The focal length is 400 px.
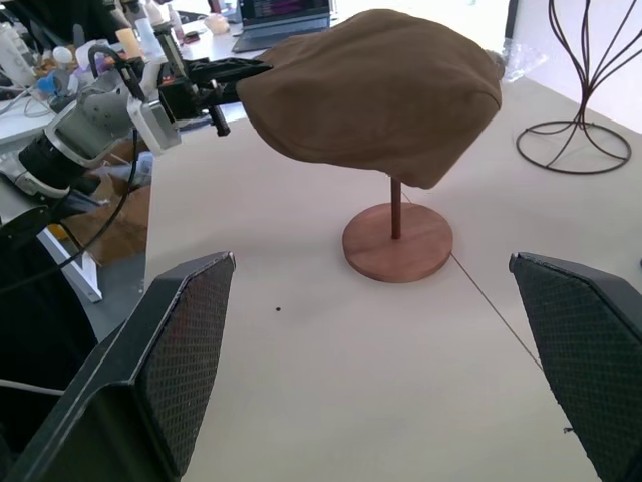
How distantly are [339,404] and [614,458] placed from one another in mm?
329

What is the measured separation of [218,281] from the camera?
91 millimetres

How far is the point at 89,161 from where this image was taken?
41.0cm

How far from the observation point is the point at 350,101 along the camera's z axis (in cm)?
34.3

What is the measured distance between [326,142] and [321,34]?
0.105m

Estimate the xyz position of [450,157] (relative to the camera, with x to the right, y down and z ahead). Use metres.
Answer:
(0.121, -0.076, 0.362)

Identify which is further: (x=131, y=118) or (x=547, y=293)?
(x=131, y=118)

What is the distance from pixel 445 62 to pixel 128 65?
28.6 cm

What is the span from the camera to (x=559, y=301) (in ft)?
0.273

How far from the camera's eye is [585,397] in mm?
75

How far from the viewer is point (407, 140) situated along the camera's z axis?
0.353 meters

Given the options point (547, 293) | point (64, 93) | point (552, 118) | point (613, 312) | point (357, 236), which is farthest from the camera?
point (64, 93)

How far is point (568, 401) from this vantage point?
8.1cm

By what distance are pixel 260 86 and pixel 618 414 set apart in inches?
13.71

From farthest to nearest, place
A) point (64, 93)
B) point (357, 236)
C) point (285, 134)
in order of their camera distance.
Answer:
point (64, 93)
point (357, 236)
point (285, 134)

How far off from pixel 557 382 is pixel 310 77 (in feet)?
1.042

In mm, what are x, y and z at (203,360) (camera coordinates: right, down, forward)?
(-23, 24, 79)

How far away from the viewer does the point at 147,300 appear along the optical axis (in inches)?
2.78

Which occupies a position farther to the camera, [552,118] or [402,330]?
[552,118]

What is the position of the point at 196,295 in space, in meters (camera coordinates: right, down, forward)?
(-0.024, 0.011, 0.077)

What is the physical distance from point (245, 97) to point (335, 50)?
92 mm

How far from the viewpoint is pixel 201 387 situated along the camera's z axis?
7.8cm

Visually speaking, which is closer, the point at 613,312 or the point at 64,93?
the point at 613,312
